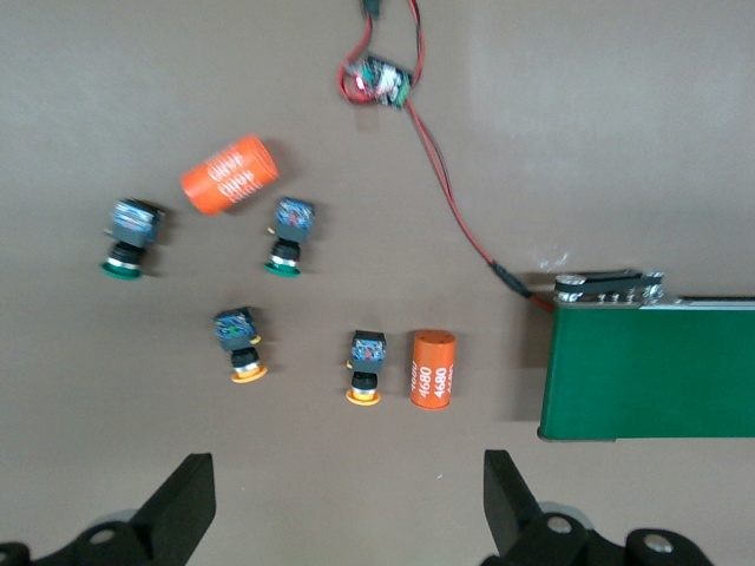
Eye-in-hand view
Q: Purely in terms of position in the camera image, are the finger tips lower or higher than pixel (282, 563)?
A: higher
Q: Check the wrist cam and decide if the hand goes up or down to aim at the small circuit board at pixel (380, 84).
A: up
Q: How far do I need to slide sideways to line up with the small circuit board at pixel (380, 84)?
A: right: 9 millimeters
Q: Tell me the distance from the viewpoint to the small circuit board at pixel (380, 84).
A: 435 millimeters
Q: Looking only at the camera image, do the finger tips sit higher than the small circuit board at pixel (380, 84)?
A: no
